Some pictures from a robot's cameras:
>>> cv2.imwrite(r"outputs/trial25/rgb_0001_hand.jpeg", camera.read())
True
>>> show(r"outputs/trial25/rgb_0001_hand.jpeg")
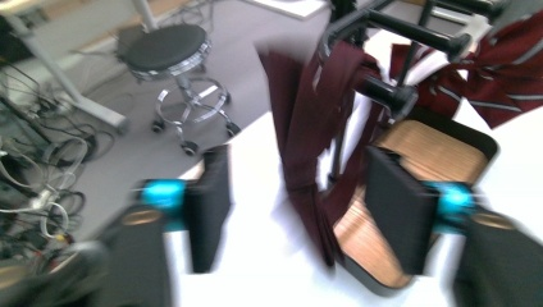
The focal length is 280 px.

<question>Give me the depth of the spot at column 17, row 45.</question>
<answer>About 1.79 m</answer>
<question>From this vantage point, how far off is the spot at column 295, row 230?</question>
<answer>About 0.27 m</answer>
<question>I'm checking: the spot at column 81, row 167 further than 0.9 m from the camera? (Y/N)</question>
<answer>Y</answer>
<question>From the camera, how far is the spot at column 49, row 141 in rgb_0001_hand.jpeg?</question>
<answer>About 1.31 m</answer>
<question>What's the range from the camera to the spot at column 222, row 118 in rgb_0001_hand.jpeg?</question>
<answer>About 1.35 m</answer>
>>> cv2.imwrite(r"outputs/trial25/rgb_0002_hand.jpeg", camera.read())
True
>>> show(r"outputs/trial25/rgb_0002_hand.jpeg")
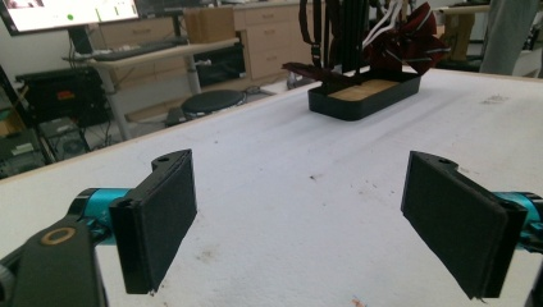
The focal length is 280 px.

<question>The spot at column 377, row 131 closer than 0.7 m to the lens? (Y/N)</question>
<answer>Y</answer>
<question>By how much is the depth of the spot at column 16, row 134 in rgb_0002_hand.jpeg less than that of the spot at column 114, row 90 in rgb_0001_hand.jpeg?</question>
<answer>0.28 m</answer>
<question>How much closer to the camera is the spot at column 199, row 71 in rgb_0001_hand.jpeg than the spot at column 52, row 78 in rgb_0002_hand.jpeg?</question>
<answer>0.47 m</answer>
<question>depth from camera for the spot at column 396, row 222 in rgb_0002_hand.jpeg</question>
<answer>About 0.21 m</answer>
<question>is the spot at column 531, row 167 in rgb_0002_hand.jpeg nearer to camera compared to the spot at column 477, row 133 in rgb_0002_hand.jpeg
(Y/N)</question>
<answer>Y</answer>
